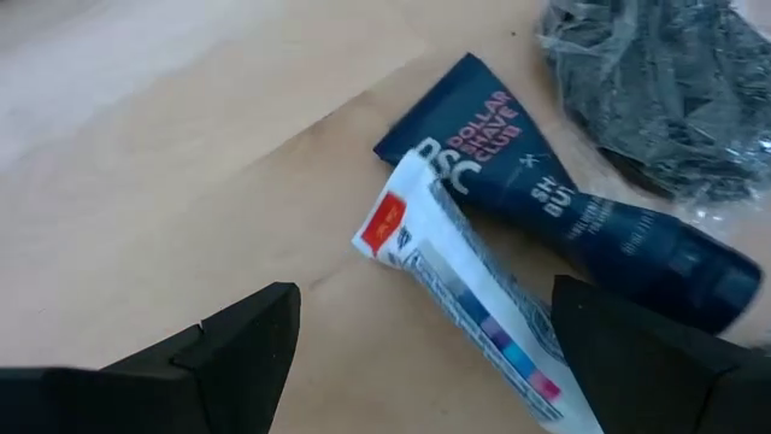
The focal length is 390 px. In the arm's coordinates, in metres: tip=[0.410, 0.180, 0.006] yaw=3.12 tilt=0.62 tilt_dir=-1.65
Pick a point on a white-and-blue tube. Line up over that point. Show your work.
White-and-blue tube: at (464, 289)
Spot straight below the gripper: (424, 289)
Error right in the image ≈ 0.008 m
Error up in the image ≈ -0.002 m
Image right, in the arm's axes = (cos(yaw), sin(yaw)) = (cos(3.12), sin(3.12)) = (-1.000, 0.022)
Image up, in the arm's axes = (-sin(yaw), cos(yaw)) = (-0.022, -1.000)
Move = error right · image right + error up · image up = 0.008 · (-1.000, 0.022) + (-0.002) · (-0.022, -1.000) = (-0.008, 0.002) m
New position = tip + move = (0.410, 0.180) + (-0.008, 0.002) = (0.402, 0.182) m
Length of the move = √((-0.008)² + 0.002²) = 0.008 m
Lined up before moving (within 0.02 m)? 0.008 < 0.02, so yes
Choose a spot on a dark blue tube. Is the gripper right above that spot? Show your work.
Dark blue tube: at (566, 206)
Spot straight below the gripper: (424, 289)
Error right in the image ≈ 0.032 m
Error up in the image ≈ 0.018 m
Image right, in the arm's axes = (cos(yaw), sin(yaw)) = (cos(3.12), sin(3.12)) = (-1.000, 0.022)
Image up, in the arm's axes = (-sin(yaw), cos(yaw)) = (-0.022, -1.000)
Move = error right · image right + error up · image up = 0.032 · (-1.000, 0.022) + 0.018 · (-0.022, -1.000) = (-0.032, -0.017) m
New position = tip + move = (0.410, 0.180) + (-0.032, -0.017) = (0.378, 0.163) m
Length of the move = √((-0.032)² + (-0.017)²) = 0.036 m
Lined up (within 0.02 m)? 0.036 ≥ 0.02, so no
